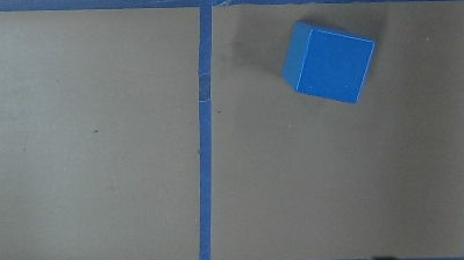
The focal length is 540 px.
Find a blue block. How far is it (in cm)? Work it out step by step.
Location: (328, 60)
Opposite edges: (287, 53), (366, 73)
Size in the image = √((366 - 287)² + (73 - 53)²) = 81 px
True size ≈ 6.2 cm
Distance from the camera = focal length · true size / size in the image = 540 · 6.2 / 81 = 41.3 cm
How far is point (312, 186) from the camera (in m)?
0.469
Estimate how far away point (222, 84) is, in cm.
45.0
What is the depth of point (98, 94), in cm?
45.4
